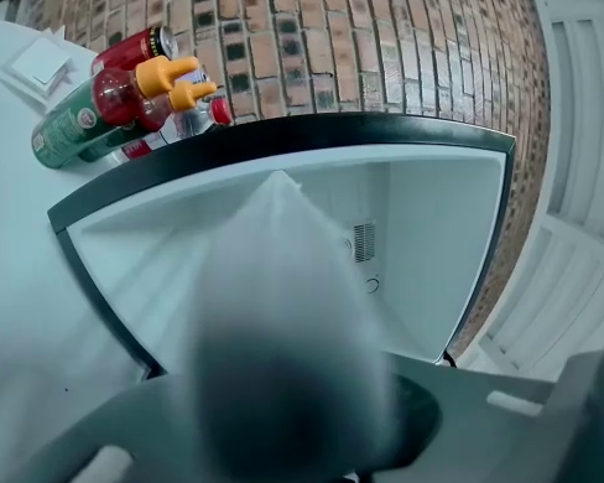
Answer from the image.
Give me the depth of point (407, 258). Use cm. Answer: 33.7cm.
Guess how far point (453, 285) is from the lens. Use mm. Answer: 232mm.
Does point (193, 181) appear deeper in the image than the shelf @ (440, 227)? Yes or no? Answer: No.
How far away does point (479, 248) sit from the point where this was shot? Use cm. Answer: 18.2cm.
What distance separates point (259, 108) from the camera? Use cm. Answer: 36.7cm.
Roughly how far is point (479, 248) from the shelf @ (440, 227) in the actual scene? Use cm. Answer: 7.0cm.
